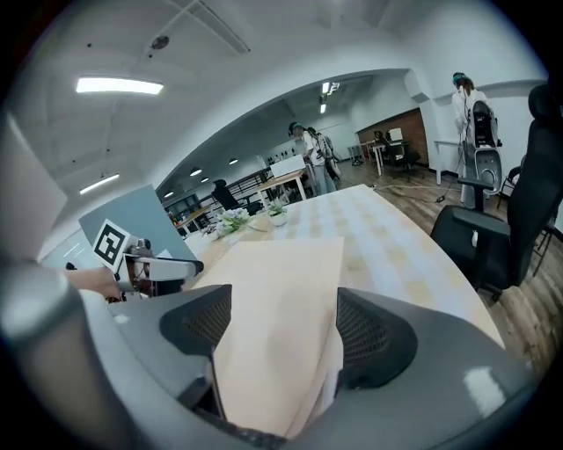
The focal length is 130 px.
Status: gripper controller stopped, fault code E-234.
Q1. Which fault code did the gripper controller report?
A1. E-234

Q2. What's the camera depth reading for the box at pixel (x=281, y=281) in m?
A2. 0.16 meters

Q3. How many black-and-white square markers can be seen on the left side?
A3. One

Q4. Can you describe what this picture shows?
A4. A wide-angle view past two gripper fingers shows a table with a checked cloth and a flat tan object on it, in a large room with desks, chairs and people in the background.

Q5. I want to know how far point (x=167, y=256) is from the camera. Report lengths in m.
A5. 0.32 meters

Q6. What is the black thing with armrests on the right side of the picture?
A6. An office chair

